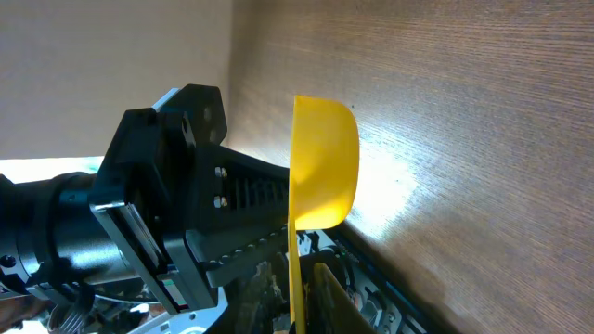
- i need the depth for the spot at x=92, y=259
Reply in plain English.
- That's 13.6 cm.
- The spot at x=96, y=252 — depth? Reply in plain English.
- Its depth is about 13.5 cm.
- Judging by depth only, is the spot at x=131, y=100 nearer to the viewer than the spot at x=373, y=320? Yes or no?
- no
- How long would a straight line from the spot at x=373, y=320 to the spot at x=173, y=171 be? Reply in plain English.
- Somewhere around 28.7 cm.
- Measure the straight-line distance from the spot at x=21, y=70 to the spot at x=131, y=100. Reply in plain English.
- I'd say 20.0 cm.
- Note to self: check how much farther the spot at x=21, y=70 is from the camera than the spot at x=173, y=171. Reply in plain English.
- 46.1 cm.
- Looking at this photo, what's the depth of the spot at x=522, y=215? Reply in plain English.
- 22.3 cm from the camera.
